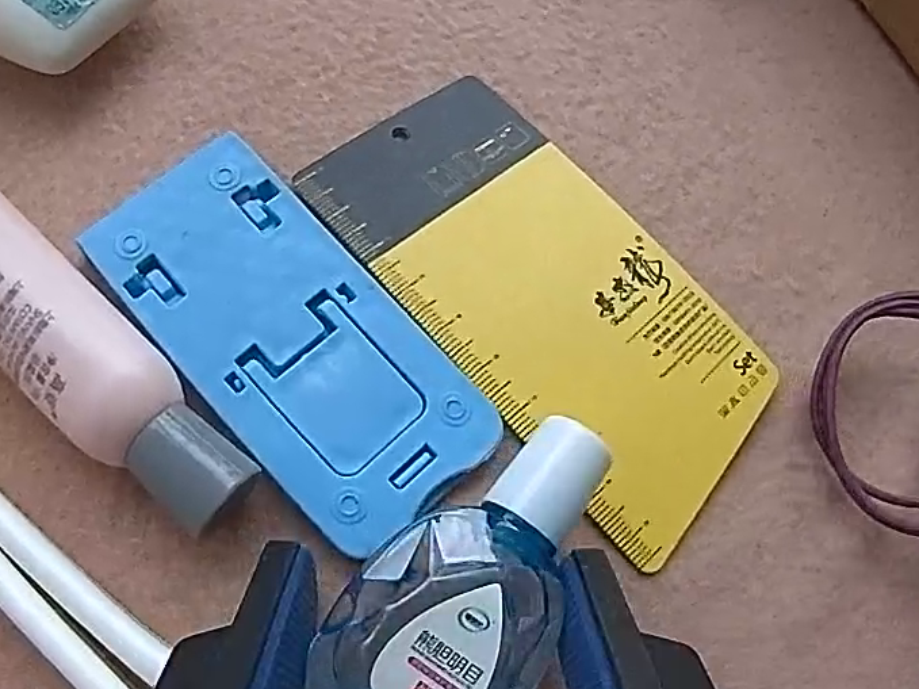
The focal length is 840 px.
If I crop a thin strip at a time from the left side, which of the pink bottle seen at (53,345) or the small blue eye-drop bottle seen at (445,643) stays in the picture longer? the small blue eye-drop bottle
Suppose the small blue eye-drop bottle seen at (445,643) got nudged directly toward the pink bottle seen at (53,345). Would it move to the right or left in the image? left
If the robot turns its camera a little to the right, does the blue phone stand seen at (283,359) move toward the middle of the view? no
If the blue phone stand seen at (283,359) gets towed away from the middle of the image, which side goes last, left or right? right
